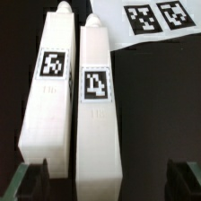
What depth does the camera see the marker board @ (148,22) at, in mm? 223 millimetres
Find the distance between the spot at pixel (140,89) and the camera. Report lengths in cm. 16.7 centimetres
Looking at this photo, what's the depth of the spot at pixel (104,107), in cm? 11.5 centimetres
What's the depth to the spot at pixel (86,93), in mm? 120 millimetres
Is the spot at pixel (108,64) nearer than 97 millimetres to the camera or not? no
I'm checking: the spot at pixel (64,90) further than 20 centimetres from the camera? no
